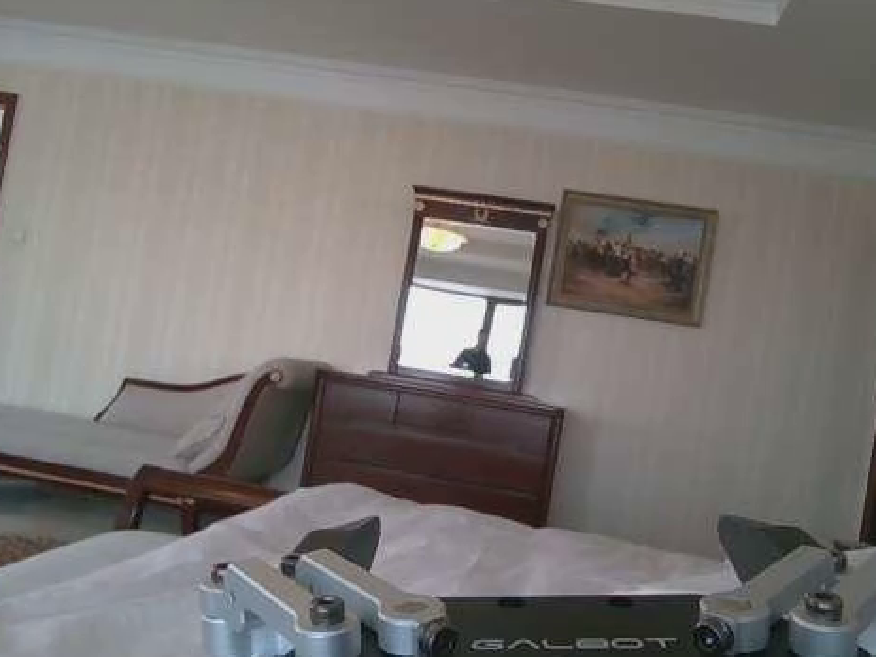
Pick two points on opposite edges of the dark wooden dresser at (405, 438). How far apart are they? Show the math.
Real size ≈ 108.6 cm
Opposite edges: (312, 422), (554, 465)
Size in pixels = √((554 − 312)² + (465 − 422)²) = 246 px
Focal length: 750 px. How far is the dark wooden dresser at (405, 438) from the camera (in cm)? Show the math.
Depth = focal length × real size ÷ size in pixels = 750 × 108.6 ÷ 246 = 331.1 cm
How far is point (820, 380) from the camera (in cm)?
360.4
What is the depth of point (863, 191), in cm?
362.1
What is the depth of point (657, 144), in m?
3.694
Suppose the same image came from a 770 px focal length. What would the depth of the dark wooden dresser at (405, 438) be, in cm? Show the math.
Depth = focal length × real size ÷ size in pixels = 770 × 108.6 ÷ 246 = 339.9 cm
